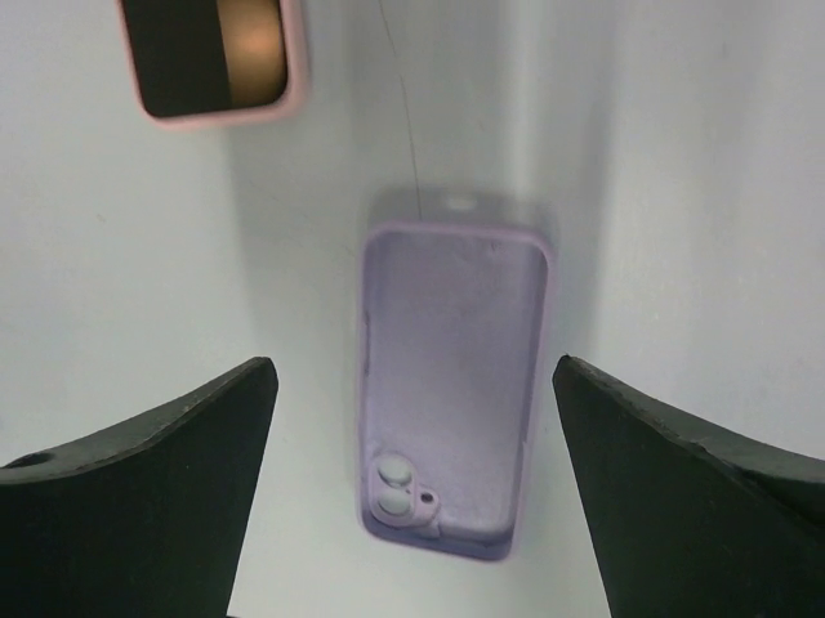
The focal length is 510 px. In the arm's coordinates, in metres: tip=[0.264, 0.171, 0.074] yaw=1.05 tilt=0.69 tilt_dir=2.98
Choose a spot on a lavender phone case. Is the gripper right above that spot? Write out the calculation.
Lavender phone case: pixel (454, 301)
Spot straight below the gripper: (456, 318)
Offset right in the picture ~ -0.001 m
Offset up in the picture ~ 0.008 m
Picture right, in the arm's axes = (cos(yaw), sin(yaw)) = (cos(1.05), sin(1.05)) = (0.498, 0.867)
Picture up, in the arm's axes = (-sin(yaw), cos(yaw)) = (-0.867, 0.498)
Move = offset right * picture right + offset up * picture up = -0.001 * (0.498, 0.867) + 0.008 * (-0.867, 0.498) = (-0.007, 0.003) m
Target = tip + move = (0.264, 0.171) + (-0.007, 0.003) = (0.257, 0.174) m
Length of the move = sqrt((-0.007)**2 + 0.003**2) = 0.008 m
Lined up (within 0.02 m)? 0.008 < 0.02, so yes
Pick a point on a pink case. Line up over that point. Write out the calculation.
Pink case: pixel (297, 90)
Spot straight below the gripper: (456, 318)
Offset right in the picture ~ -0.058 m
Offset up in the picture ~ 0.088 m
Picture right, in the arm's axes = (cos(yaw), sin(yaw)) = (cos(1.05), sin(1.05)) = (0.498, 0.867)
Picture up, in the arm's axes = (-sin(yaw), cos(yaw)) = (-0.867, 0.498)
Move = offset right * picture right + offset up * picture up = -0.058 * (0.498, 0.867) + 0.088 * (-0.867, 0.498) = (-0.105, -0.006) m
Target = tip + move = (0.264, 0.171) + (-0.105, -0.006) = (0.159, 0.165) m
Length of the move = sqrt((-0.105)**2 + (-0.006)**2) = 0.105 m
Already lined up (within 0.02 m)? 0.105 >= 0.02, so no
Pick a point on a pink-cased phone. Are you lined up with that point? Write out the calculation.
Pink-cased phone: pixel (213, 61)
Spot straight below the gripper: (456, 318)
Offset right in the picture ~ -0.090 m
Offset up in the picture ~ 0.099 m
Picture right, in the arm's axes = (cos(yaw), sin(yaw)) = (cos(1.05), sin(1.05)) = (0.498, 0.867)
Picture up, in the arm's axes = (-sin(yaw), cos(yaw)) = (-0.867, 0.498)
Move = offset right * picture right + offset up * picture up = -0.090 * (0.498, 0.867) + 0.099 * (-0.867, 0.498) = (-0.131, -0.029) m
Target = tip + move = (0.264, 0.171) + (-0.131, -0.029) = (0.133, 0.142) m
Length of the move = sqrt((-0.131)**2 + (-0.029)**2) = 0.134 m
Lined up (within 0.02 m)? 0.134 >= 0.02, so no
